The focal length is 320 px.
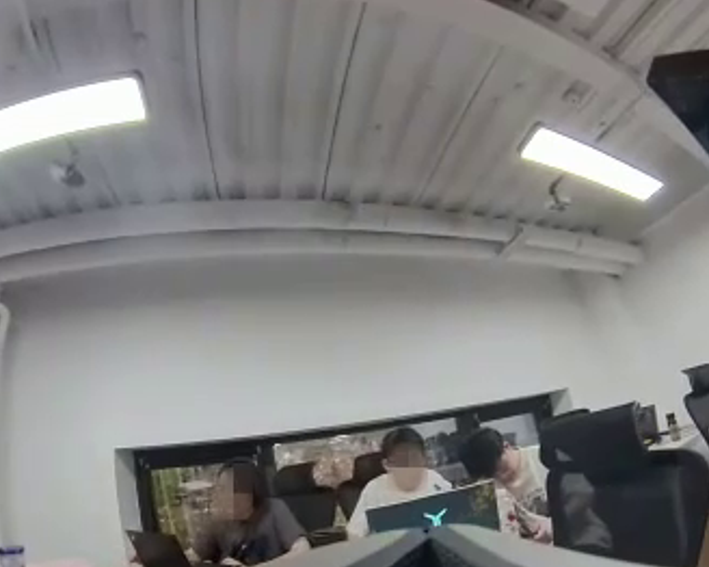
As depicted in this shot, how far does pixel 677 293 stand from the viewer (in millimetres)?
2038

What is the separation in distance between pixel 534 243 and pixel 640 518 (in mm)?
2212

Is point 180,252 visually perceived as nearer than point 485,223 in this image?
Yes

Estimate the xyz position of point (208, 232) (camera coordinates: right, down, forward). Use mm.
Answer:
(-937, -350, 2119)

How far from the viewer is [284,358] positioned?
2.145 metres

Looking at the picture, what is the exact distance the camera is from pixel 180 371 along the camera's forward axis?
1.984 metres

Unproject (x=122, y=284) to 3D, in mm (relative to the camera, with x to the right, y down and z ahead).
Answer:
(-1651, -65, 2170)

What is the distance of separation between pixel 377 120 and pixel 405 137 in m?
0.208

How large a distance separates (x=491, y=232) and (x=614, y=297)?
156.9 cm

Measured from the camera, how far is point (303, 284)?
2407mm

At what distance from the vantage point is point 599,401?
7.859 ft

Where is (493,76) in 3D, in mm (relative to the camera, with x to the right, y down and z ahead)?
(684, -1132, 1581)

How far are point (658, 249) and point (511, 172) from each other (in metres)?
1.666

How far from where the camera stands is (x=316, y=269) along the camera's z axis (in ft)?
8.131

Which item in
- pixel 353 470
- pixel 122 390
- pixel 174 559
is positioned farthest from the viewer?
pixel 122 390

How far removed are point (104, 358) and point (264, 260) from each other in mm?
1282

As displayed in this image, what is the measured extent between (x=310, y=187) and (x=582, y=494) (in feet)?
7.112

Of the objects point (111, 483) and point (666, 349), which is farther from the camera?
point (666, 349)

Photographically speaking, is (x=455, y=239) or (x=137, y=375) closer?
(x=137, y=375)

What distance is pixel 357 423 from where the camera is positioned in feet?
6.649

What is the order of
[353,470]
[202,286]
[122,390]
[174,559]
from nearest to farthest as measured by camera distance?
[174,559] < [353,470] < [122,390] < [202,286]

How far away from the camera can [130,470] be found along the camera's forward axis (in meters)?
1.702

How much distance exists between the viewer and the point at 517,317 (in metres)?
2.624
